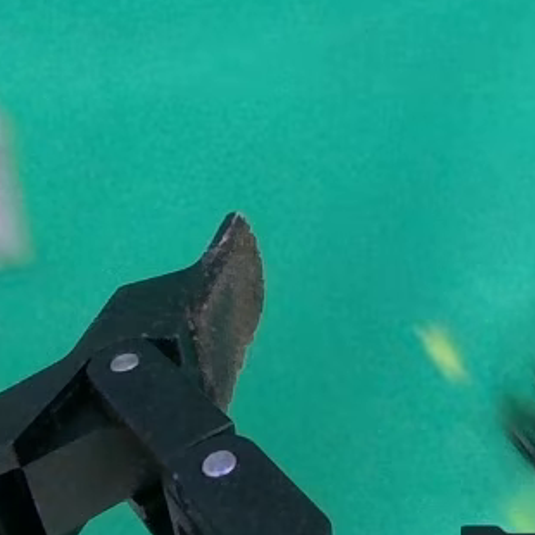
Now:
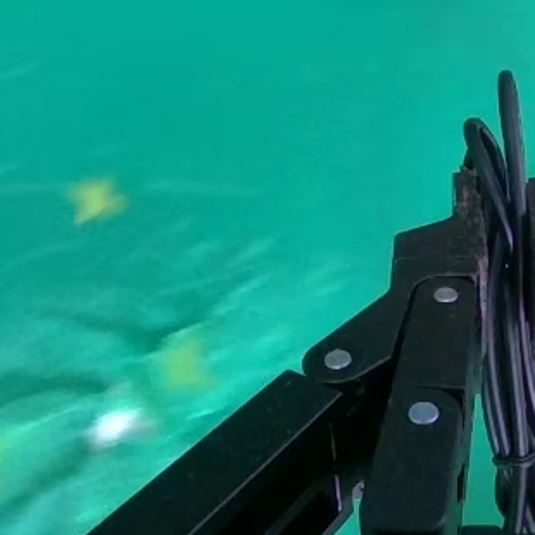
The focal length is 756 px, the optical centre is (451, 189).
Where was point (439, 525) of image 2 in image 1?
on the gripper
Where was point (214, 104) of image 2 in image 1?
out of view
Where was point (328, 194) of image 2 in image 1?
out of view
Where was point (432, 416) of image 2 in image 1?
on the gripper
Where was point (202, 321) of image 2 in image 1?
out of view
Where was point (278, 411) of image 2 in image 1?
on the gripper
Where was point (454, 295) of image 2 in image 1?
on the gripper
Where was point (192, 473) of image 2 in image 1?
on the gripper
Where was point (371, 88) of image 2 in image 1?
out of view
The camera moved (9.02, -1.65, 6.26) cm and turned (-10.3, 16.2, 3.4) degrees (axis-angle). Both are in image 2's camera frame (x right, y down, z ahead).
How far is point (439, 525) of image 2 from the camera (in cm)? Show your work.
Same point in image 1: it moves with the camera, so can't triangulate
Depth by eye ≈ 7.2 cm
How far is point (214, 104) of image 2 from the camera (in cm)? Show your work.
Same point in image 1: out of view, so can't triangulate
Depth by eye ≈ 27.6 cm
